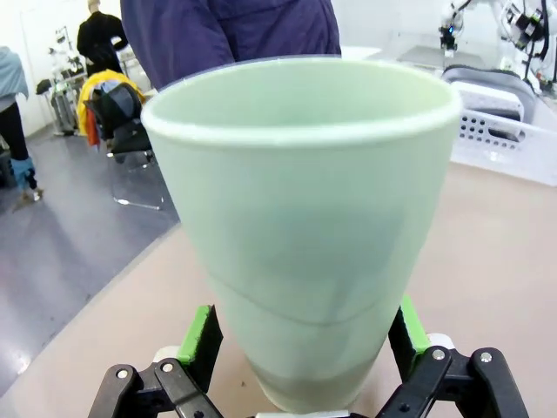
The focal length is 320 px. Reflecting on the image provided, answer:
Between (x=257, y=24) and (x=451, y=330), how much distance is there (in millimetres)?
470

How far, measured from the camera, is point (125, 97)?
2.181m

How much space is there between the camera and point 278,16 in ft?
1.423

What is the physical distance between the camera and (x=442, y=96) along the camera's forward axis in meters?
0.078

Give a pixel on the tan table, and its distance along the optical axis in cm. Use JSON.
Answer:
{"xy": [486, 262], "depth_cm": 22.7}

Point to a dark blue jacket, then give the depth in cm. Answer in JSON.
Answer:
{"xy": [235, 30], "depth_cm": 42.5}

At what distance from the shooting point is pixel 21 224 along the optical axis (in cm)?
222.5

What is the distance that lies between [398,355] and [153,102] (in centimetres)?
13.0

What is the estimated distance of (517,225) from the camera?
0.848ft

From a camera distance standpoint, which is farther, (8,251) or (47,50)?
(47,50)

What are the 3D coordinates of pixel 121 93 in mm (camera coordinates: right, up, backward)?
(-1243, 948, -2141)

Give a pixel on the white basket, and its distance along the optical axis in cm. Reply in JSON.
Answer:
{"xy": [506, 131], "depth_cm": 30.4}

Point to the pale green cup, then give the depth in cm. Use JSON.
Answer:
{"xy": [304, 226], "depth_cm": 6.2}

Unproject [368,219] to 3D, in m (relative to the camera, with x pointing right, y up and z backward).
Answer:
(0.018, -0.001, -0.063)

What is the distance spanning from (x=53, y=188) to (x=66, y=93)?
8.325ft

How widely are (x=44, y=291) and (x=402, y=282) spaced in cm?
215.7

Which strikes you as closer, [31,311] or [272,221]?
[272,221]

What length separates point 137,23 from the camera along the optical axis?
0.375 m

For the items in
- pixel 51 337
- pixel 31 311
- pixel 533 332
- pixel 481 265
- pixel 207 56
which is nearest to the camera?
pixel 533 332

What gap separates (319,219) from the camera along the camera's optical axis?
0.061 metres

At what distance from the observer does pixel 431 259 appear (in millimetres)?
239
